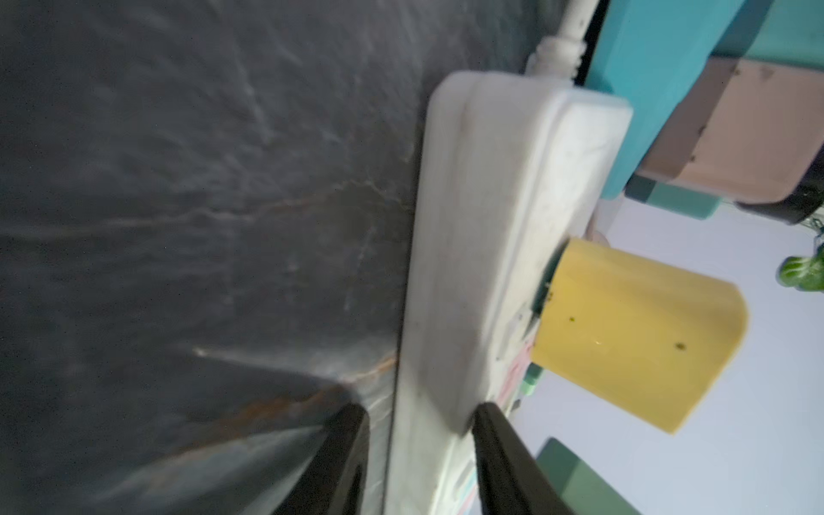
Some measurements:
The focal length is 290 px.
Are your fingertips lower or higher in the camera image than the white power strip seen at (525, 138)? The fingertips are lower in the camera image.
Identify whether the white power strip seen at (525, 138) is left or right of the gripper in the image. Right, as far as I can tell.
